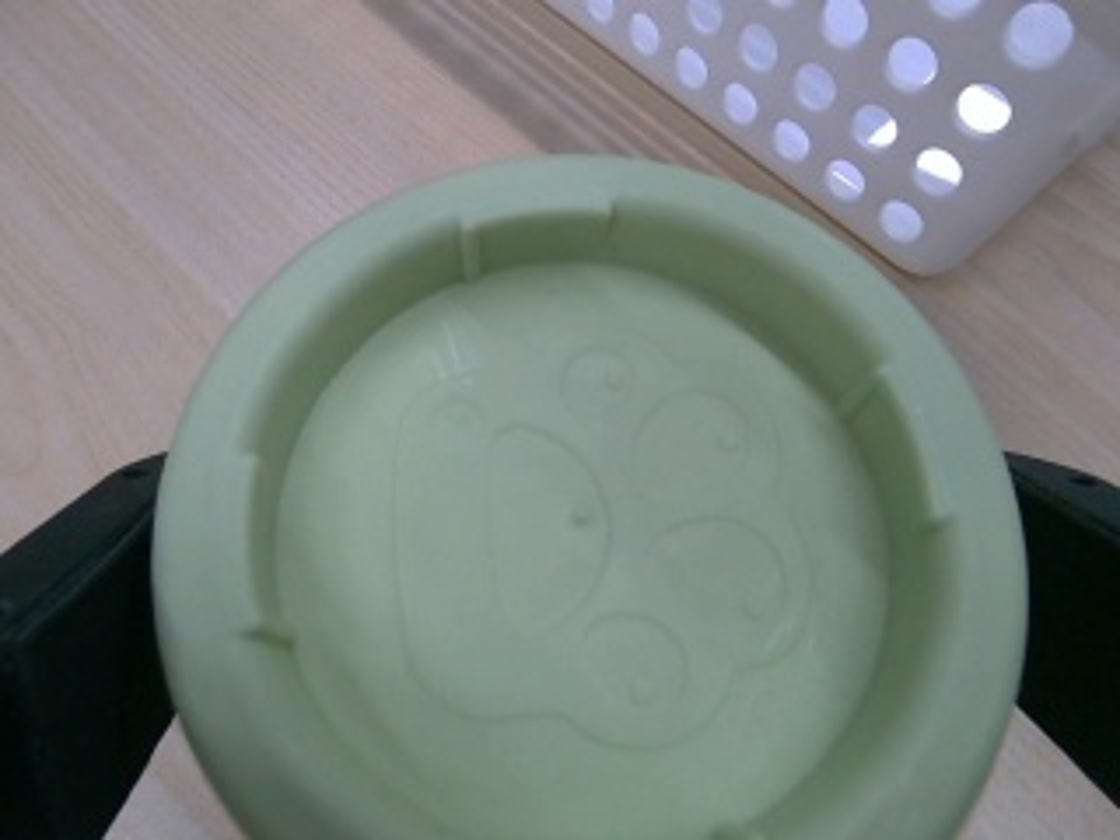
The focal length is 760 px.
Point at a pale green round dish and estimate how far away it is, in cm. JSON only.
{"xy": [586, 551], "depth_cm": 7.1}
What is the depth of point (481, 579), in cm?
7.0
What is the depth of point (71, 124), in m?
0.180
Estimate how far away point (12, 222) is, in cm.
16.9
